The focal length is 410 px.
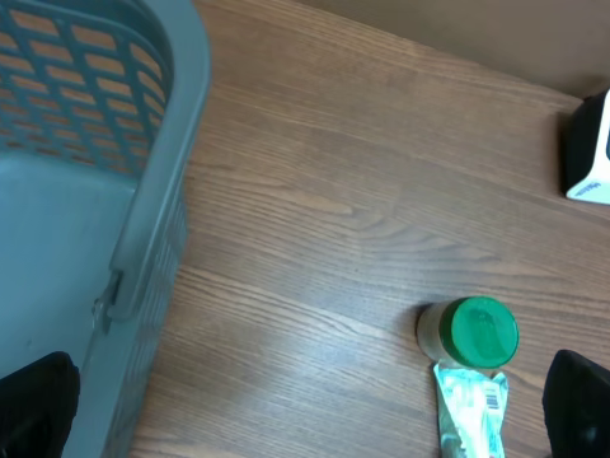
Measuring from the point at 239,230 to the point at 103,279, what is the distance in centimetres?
14.6

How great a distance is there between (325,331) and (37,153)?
351 millimetres

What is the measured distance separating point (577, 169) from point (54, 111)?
22.03 inches

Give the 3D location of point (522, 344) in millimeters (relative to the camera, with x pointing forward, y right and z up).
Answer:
(468, 246, -130)

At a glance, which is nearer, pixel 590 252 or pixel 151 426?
pixel 151 426

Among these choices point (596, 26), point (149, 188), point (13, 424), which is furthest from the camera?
point (596, 26)

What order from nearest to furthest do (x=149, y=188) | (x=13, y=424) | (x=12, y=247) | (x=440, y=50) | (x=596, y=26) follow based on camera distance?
(x=13, y=424) < (x=149, y=188) < (x=12, y=247) < (x=596, y=26) < (x=440, y=50)

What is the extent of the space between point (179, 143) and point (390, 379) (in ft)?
1.172

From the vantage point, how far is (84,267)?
40.2 centimetres

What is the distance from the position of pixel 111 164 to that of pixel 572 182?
20.68 inches

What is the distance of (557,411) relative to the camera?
0.302 ft

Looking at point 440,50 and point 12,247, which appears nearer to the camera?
point 12,247

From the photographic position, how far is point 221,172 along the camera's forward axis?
475 mm

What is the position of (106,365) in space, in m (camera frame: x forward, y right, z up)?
(0.168, -0.082, -0.056)

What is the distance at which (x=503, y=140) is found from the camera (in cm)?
53.2

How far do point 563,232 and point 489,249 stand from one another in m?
0.103

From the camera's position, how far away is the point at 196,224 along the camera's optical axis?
17.93 inches

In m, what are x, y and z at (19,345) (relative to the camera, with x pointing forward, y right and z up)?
(0.378, -0.268, -0.109)

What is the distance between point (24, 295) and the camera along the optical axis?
0.389m

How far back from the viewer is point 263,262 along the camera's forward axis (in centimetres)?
45.4

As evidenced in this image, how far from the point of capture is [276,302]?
0.445 meters

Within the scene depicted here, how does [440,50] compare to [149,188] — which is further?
[440,50]

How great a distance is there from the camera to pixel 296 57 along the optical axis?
0.525 metres
